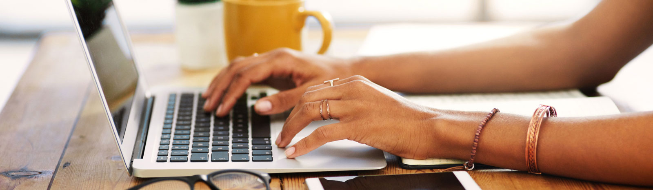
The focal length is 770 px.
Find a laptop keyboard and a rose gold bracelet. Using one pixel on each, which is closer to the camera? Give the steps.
Laptop keyboard: pixel (213, 132), depth ≈ 73.8 cm
Rose gold bracelet: pixel (535, 135), depth ≈ 63.2 cm
Depths: 63.2 < 73.8
Closer: rose gold bracelet
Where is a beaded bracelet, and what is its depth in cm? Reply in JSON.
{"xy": [475, 144], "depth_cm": 64.5}
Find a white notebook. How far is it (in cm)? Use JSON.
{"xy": [511, 106], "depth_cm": 75.4}
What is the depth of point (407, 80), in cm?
84.7
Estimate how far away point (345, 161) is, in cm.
66.4
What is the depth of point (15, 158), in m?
0.71
